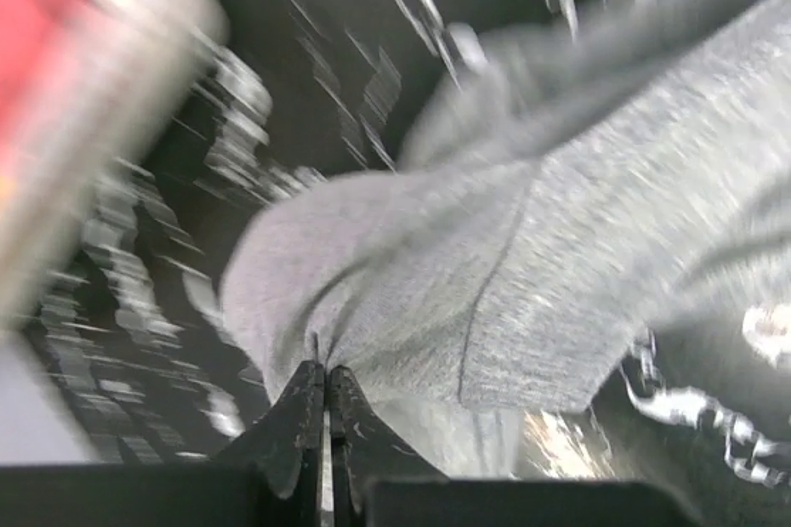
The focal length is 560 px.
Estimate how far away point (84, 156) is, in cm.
28.0
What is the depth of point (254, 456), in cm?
8.4
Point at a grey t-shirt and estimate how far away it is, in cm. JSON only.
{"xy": [587, 193], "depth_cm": 21.1}
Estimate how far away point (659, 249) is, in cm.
21.9
